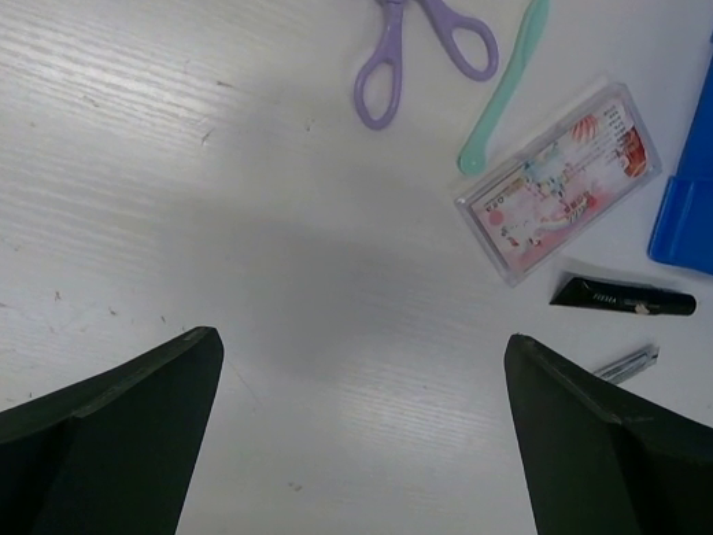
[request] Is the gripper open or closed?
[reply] The gripper is open, with a wide gap between its two fingers.
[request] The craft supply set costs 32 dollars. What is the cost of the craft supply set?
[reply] 32 dollars
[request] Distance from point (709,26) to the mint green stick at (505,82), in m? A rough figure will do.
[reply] ~0.14 meters
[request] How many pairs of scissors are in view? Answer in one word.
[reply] One
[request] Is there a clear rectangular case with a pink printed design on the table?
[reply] Yes, a clear case with a pink printed design is on the table.
